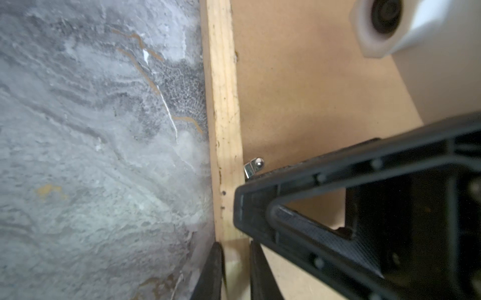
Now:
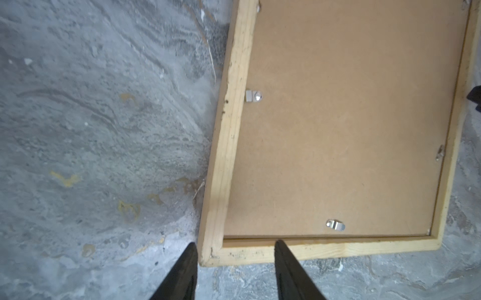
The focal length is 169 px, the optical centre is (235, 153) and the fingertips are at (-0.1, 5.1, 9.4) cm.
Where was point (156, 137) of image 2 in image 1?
[101, 233]
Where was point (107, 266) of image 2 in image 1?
out of view
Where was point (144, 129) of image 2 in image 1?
[81, 227]
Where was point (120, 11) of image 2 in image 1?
[24, 76]
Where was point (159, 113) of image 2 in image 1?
[102, 198]
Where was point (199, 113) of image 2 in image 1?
[160, 183]
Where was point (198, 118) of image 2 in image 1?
[160, 190]
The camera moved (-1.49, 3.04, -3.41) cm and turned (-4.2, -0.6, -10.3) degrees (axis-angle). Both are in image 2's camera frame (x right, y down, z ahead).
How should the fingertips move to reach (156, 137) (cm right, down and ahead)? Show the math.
In image 1: (101, 233)
Lens distortion: small
Without the rotation = (101, 233) rotated by (4.2, 0.6, 10.3) degrees = (97, 194)
Parallax in x = 97 - 156 = -59 px
Pixels from centre = 97 - 235 = -138 px
Depth = (focal length · move right - pixels from centre · move ahead) / parallax = (169 · (-1.49) - (-138) · (-3.41)) / (-59) = (-251.81 - 470.58) / (-59) = -722.39 / (-59) = 12.2 cm
Right of the camera = (x - centre x) · depth / focal length = (156 - 235) · 12.2 / 169 = -5.7 cm
Down from the camera = (y - centre y) · depth / focal length = (137 - 153) · 12.2 / 169 = -1.2 cm
Offset = (right, down, depth) - fingertips = (-5.7, -1.2, 12.2) - (-0.1, 5.1, 9.4) = (-5.6, -6.3, 2.8) cm
Would closing now pinch that exact spot? no
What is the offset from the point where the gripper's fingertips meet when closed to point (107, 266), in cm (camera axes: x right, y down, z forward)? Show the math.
In image 1: out of view, so can't triangulate
Estimated depth ≈ 11.9 cm
Right of the camera ≈ -9.1 cm
Down from the camera ≈ 7.4 cm
Offset = (right, down, depth) - fingertips = (-9.1, 7.4, 11.9) - (-0.1, 5.1, 9.4) = (-9.0, 2.3, 2.5) cm
Would closing now pinch that exact spot? no
